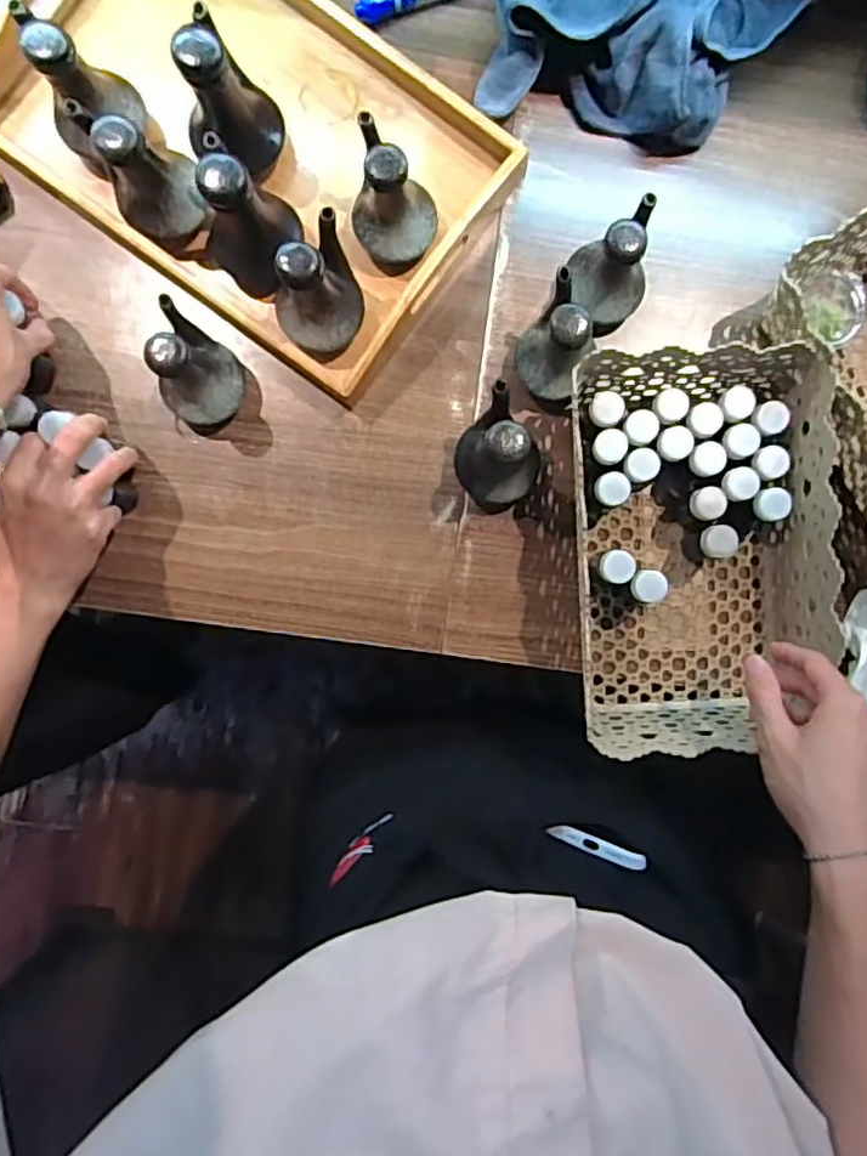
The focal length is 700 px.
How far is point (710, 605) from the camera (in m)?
0.513
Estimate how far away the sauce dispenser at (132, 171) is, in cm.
52.9
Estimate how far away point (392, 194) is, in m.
0.509
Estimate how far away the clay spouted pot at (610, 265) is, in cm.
55.5
